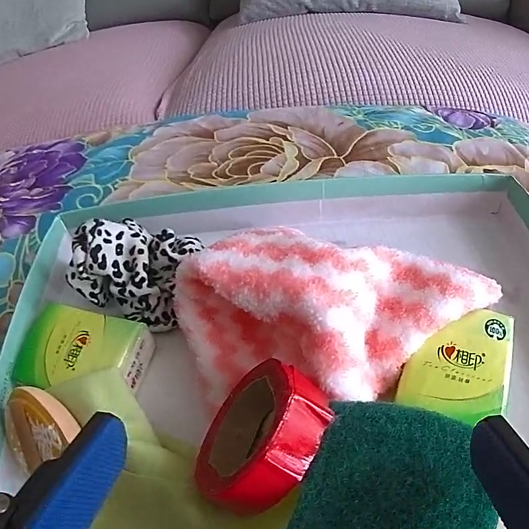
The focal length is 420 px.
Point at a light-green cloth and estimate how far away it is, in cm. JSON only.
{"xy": [153, 521], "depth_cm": 13.3}
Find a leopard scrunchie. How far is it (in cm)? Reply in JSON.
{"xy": [126, 264], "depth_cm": 19.4}
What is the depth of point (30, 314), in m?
0.20
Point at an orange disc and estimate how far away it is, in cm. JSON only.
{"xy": [38, 426], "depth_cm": 13.8}
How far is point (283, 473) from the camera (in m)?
0.11
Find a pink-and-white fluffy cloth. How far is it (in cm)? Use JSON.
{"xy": [328, 298], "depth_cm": 14.7}
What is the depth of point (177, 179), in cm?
29.5
